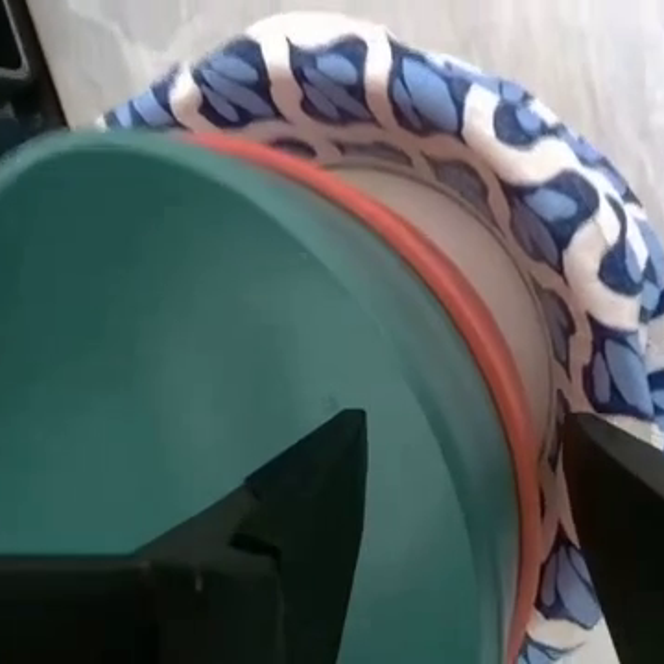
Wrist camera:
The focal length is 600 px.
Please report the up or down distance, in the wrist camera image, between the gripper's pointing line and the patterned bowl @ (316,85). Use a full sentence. According to the wrist camera, the patterned bowl @ (316,85) sits relative to the claw's center line at 0.062 m up.
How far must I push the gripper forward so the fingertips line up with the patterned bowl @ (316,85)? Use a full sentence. For the fingertips to be even with the patterned bowl @ (316,85), the arm must advance 0.054 m.
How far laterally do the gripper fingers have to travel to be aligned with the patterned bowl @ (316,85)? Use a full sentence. Measured sideways from the fingers, the position of the patterned bowl @ (316,85) is 0.032 m to the left.
